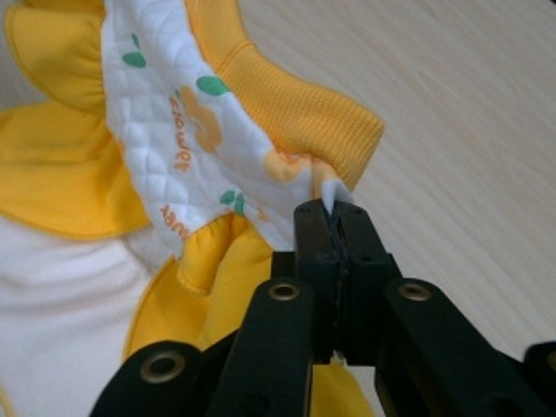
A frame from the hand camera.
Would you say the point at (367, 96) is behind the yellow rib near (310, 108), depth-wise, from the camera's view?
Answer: Yes.
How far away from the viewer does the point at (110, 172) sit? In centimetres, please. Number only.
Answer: 21.2
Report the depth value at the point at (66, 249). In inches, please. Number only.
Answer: 7.8
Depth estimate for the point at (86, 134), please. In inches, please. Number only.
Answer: 8.7
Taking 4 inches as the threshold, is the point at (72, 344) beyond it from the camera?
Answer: Yes.
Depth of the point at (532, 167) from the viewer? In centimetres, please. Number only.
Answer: 24.8
